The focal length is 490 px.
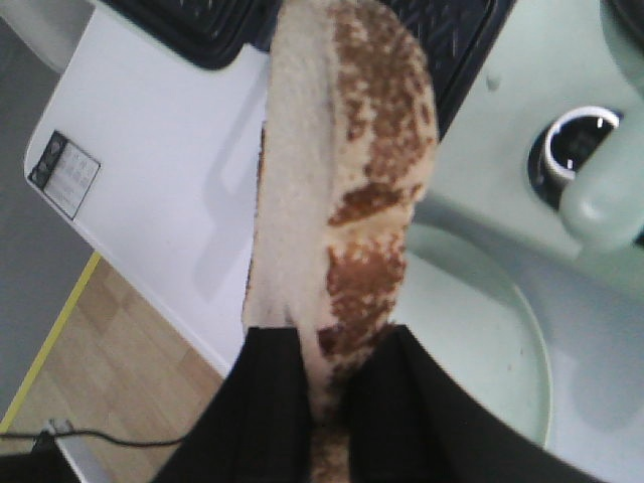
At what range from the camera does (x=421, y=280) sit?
1.043ft

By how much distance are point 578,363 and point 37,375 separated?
2.105m

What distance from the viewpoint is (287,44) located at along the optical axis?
11.3 centimetres

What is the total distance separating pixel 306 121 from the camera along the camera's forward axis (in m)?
0.096

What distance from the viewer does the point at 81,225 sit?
1.781ft

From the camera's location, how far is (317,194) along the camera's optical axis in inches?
3.42

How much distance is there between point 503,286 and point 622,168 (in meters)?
0.106

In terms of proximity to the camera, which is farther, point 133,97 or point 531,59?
point 133,97

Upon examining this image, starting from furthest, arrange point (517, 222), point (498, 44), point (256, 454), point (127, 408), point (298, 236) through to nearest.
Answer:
point (127, 408) > point (498, 44) > point (517, 222) > point (298, 236) > point (256, 454)

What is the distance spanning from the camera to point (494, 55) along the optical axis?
27.1 centimetres

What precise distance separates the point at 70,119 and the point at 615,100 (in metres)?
0.586

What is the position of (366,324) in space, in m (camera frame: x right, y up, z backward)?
(0.009, -0.017, -0.090)

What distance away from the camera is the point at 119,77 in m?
0.575

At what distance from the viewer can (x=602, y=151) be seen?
0.195m

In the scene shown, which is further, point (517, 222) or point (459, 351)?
point (459, 351)

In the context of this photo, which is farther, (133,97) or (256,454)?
(133,97)

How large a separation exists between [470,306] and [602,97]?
5.19 inches

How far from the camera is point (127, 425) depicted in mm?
1601

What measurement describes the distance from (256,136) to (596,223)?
30.8 cm

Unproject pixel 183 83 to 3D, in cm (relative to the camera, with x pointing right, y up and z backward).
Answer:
(-13.9, 15.0, -51.0)

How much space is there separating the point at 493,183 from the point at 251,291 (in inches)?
5.86

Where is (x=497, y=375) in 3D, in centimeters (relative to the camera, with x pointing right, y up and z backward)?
(10.0, -8.2, -28.0)

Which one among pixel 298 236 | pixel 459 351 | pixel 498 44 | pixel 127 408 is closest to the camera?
pixel 298 236
